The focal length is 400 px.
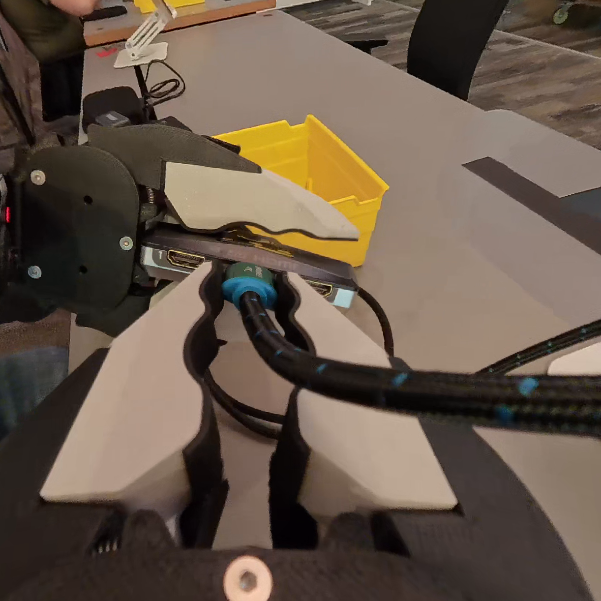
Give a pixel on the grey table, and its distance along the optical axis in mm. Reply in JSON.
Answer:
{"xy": [464, 299], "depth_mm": 437}

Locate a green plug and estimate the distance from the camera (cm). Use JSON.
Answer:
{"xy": [247, 274], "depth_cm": 13.6}

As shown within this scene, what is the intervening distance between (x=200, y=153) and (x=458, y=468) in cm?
14.6

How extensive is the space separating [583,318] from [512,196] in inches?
8.53

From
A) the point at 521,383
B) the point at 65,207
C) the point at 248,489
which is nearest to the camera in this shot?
the point at 521,383

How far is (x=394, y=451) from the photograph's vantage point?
7.3cm

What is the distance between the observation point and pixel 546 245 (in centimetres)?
49.5

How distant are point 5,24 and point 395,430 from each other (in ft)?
7.62

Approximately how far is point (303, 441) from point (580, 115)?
2857 millimetres

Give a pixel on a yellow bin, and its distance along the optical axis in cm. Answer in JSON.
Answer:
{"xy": [326, 171], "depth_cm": 52.2}

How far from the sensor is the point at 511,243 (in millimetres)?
499

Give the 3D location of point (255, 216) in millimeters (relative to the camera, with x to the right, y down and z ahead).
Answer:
(-21, -37, 174)

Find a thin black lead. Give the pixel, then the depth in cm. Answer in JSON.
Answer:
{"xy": [385, 325], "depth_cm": 35.8}

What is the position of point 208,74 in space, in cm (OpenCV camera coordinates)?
(-26.1, -61.1, 106.4)

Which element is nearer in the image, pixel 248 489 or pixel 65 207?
pixel 65 207

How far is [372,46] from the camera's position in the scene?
1429mm

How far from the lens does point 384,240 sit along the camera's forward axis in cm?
51.2

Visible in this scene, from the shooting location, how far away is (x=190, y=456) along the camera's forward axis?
0.07m

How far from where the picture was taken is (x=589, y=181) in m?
0.59

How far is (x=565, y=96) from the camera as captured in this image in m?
2.52

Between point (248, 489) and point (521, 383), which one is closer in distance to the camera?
point (521, 383)

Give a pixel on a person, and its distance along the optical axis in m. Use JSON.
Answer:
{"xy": [40, 8], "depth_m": 1.586}
